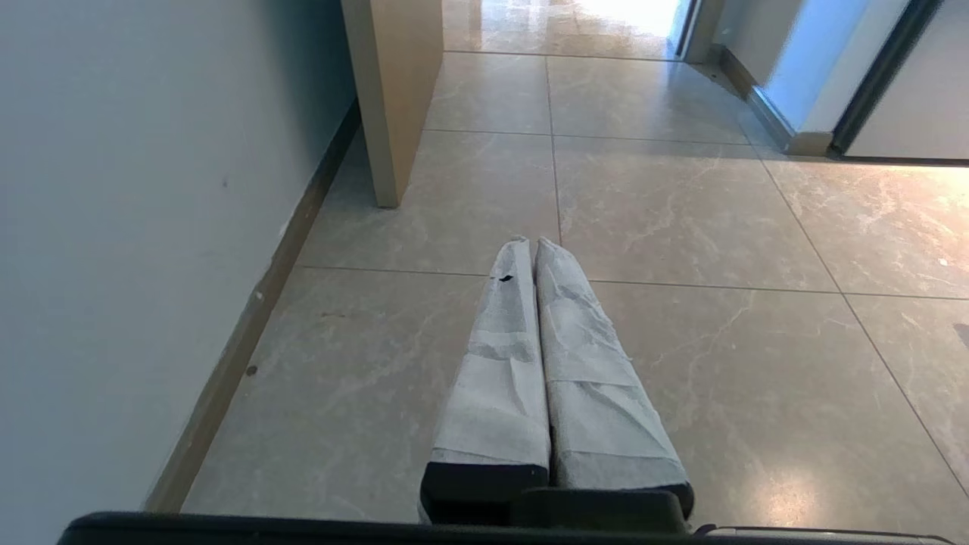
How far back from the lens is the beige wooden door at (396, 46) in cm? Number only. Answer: 109.5
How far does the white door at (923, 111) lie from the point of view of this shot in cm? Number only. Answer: 130.8
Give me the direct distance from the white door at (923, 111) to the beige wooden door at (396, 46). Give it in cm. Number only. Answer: 139.9
